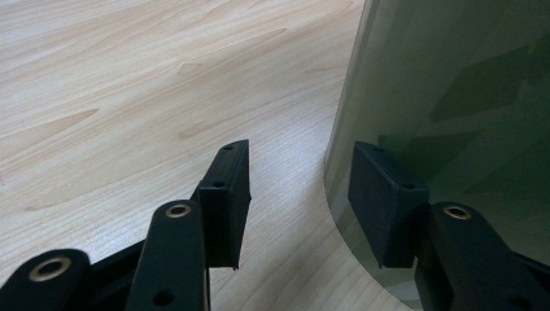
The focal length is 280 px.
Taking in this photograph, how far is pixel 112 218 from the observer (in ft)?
0.511

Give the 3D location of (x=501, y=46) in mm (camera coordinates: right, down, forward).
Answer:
(49, -24, 60)

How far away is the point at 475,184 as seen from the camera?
3.14 inches

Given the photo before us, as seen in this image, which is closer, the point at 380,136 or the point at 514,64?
the point at 514,64

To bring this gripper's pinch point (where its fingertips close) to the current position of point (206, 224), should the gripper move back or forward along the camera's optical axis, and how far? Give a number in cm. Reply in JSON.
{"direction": "back", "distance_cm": 3.5}

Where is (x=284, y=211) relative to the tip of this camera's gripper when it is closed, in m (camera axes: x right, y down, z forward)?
(-0.004, 0.026, 0.053)

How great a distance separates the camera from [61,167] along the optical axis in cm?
17.0

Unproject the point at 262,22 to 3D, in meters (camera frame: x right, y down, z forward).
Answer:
(-0.012, -0.128, 0.270)

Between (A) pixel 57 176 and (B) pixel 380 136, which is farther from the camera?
(A) pixel 57 176

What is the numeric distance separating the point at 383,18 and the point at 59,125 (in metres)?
0.205

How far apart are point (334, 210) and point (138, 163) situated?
4.86 inches

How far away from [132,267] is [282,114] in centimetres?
15.6

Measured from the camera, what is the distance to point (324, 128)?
20.4 cm

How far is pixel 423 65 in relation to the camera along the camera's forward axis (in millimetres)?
75

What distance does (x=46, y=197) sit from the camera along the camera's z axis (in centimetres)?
15.9

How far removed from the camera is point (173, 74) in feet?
0.724

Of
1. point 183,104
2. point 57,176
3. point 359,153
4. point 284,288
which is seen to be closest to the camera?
point 359,153

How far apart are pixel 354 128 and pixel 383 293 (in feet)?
0.302

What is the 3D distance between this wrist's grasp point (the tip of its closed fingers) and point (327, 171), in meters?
0.059

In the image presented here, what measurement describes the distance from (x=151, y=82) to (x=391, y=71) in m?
0.186

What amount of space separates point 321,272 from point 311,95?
13.1cm

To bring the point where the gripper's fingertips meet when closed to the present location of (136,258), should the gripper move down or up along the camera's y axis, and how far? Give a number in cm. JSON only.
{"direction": "down", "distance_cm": 1.8}

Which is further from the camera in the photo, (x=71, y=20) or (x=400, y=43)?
(x=71, y=20)

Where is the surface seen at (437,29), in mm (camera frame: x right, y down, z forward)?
(40, -31, 68)

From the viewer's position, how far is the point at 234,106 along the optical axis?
208mm

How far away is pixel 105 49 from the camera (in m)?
0.230

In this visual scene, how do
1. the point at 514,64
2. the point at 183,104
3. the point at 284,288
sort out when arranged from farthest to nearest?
the point at 183,104
the point at 284,288
the point at 514,64
